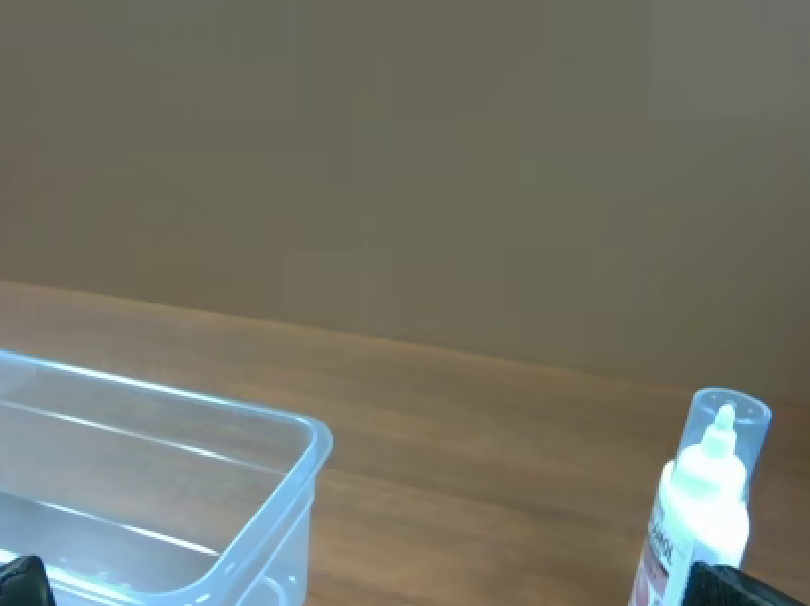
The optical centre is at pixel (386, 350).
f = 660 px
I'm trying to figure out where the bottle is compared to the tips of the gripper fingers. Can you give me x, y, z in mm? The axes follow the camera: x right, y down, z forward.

(128, 37, 171)

